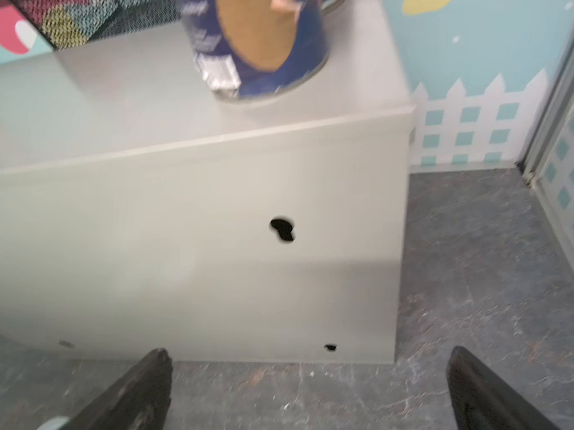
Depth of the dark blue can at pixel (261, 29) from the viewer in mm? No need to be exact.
123 millimeters

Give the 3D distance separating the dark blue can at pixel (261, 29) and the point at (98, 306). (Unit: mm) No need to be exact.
307 millimeters

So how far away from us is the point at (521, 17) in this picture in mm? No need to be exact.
370 millimeters

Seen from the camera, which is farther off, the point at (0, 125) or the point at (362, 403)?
The point at (362, 403)

